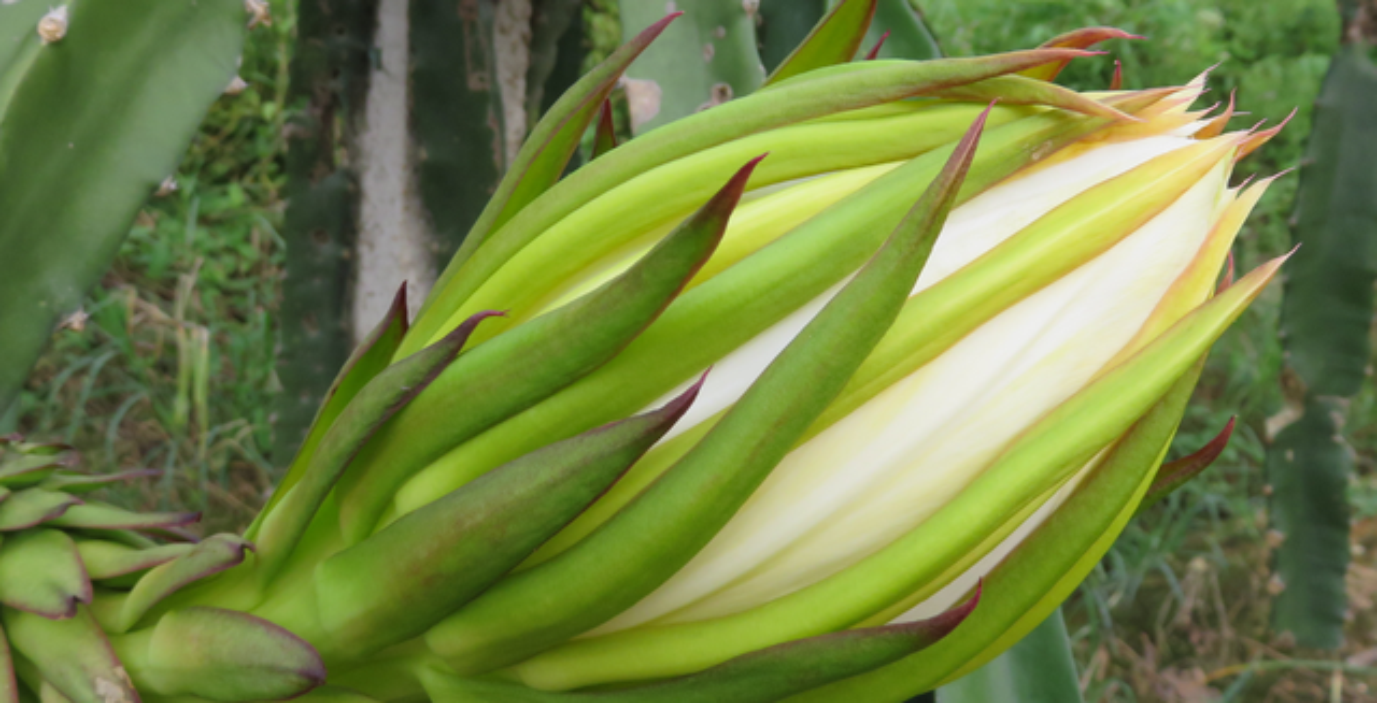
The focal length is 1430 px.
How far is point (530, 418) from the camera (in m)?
0.208
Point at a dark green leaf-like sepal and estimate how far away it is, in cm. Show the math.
Location: (706, 465)
Edge pixels: (461, 671), (986, 112)
Size in pixels = sqrt((986 - 461)^2 + (671 - 112)^2) = 767 px
True size: about 10.5 cm
Depth = focal length * true size / size in pixels = 1430 * 10.5 / 767 = 19.6 cm
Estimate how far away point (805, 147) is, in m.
0.219
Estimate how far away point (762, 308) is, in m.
0.204
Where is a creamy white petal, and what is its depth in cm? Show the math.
Location: (939, 400)
Edge pixels: (603, 628), (1218, 181)
Size in pixels = sqrt((1218 - 603)^2 + (628 - 181)^2) = 760 px
True size: about 11.0 cm
Depth = focal length * true size / size in pixels = 1430 * 11.0 / 760 = 20.7 cm
